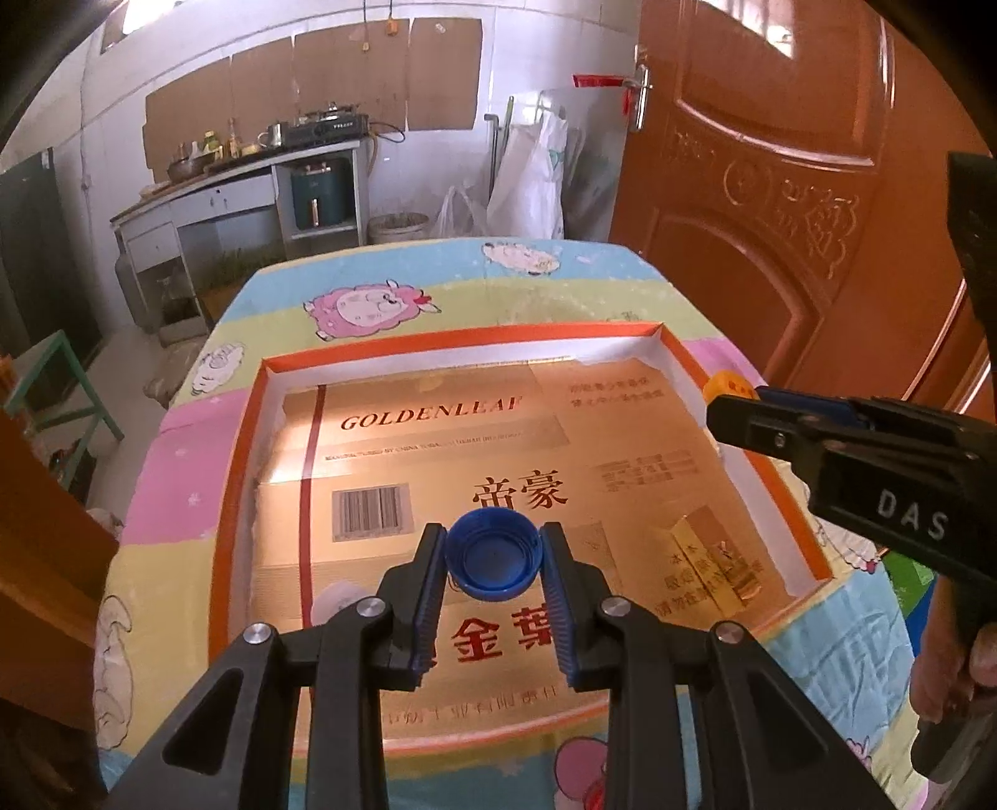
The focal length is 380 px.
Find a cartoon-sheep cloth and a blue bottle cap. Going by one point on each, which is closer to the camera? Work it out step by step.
Cartoon-sheep cloth: at (373, 311), depth: about 32.7 cm
Blue bottle cap: at (491, 554), depth: about 11.6 cm
Comparison: 11.6 < 32.7
Answer: blue bottle cap
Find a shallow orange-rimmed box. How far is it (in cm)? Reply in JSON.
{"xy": [240, 449], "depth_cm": 17.5}
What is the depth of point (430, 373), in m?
0.259
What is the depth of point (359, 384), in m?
0.250
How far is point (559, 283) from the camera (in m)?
0.383
